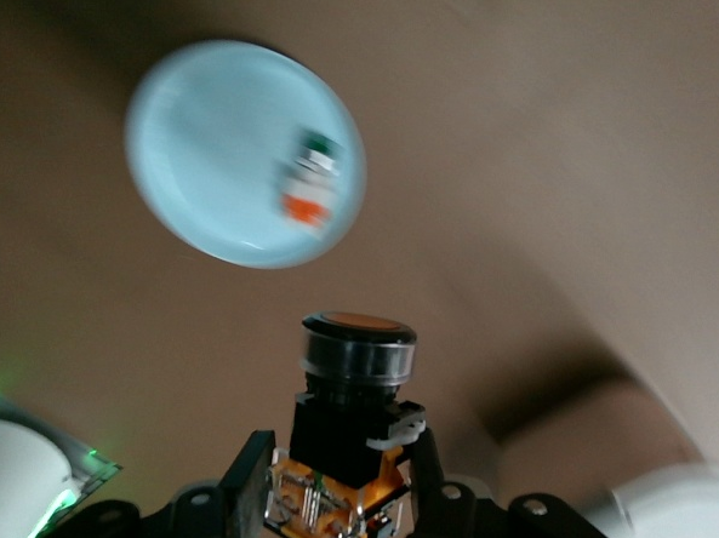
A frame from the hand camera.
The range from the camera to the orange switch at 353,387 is 138 millimeters.
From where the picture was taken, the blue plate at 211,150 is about 395 millimeters away.
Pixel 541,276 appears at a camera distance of 442 millimeters.
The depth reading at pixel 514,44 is 350 millimeters.
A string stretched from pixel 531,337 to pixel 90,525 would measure 441 millimeters.
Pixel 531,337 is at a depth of 476 millimeters.
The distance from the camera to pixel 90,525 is 103 millimeters.
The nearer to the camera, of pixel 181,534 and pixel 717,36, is pixel 181,534.
